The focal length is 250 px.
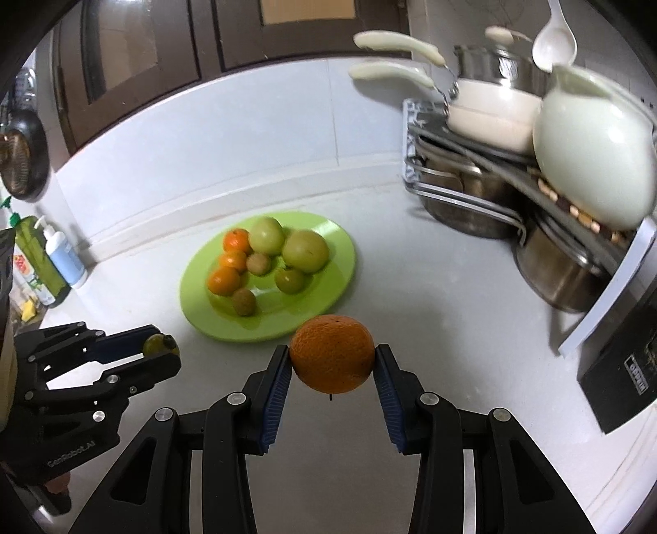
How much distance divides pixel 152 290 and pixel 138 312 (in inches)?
1.66

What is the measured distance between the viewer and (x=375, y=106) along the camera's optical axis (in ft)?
1.173

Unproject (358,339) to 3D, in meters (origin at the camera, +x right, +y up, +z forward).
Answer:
(0.012, -0.025, 0.109)

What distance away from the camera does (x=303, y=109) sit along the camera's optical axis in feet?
1.125

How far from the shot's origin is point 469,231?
0.321 m

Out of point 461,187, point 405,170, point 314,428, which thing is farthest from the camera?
point 405,170

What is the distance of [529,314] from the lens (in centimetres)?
22.4

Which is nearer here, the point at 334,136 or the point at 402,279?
the point at 402,279

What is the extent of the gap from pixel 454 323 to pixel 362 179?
32.0cm

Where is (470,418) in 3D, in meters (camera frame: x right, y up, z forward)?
(0.047, -0.046, 0.067)

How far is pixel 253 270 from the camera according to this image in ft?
0.948

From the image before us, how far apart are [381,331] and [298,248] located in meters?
0.121

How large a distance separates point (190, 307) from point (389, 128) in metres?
0.428

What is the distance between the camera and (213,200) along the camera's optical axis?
40.4 centimetres

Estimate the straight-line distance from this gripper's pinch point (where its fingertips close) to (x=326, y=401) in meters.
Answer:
0.088

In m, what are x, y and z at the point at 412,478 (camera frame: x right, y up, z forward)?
(0.059, -0.145, 0.139)

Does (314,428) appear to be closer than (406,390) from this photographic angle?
No

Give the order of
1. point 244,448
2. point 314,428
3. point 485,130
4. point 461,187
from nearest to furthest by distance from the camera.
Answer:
1. point 244,448
2. point 314,428
3. point 485,130
4. point 461,187

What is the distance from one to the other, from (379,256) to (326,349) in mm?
222

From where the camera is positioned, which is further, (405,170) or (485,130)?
(405,170)

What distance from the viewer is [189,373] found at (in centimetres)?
21.6

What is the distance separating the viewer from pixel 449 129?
0.294 metres

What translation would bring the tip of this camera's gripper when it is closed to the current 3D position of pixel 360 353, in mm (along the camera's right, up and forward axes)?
(11, 6, -23)

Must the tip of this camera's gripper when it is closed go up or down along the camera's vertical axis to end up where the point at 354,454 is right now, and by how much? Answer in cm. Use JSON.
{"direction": "down", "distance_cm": 9.3}

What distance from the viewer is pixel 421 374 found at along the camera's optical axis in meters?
0.200

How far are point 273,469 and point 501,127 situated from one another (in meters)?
0.415

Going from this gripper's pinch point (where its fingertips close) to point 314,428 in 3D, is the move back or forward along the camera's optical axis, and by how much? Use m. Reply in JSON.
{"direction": "forward", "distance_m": 0.047}
